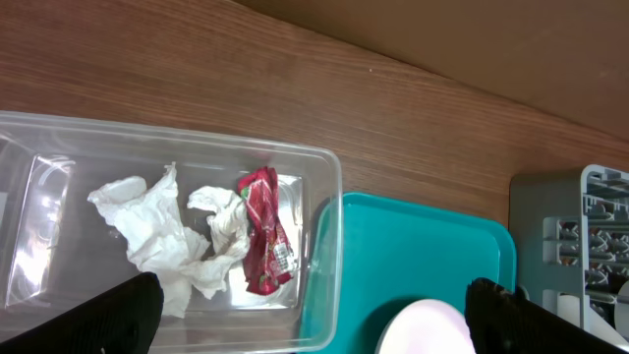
<question>How far must I push the gripper forward so the fingertips line up with the red wrapper located at column 269, row 260, in inches?</question>
<answer>The red wrapper located at column 269, row 260: 7.9 in.</answer>
<question>lateral offset of the red wrapper located at column 269, row 260 from the gripper fingers, in inches?</question>
<answer>Best guess: 2.0 in left.</answer>
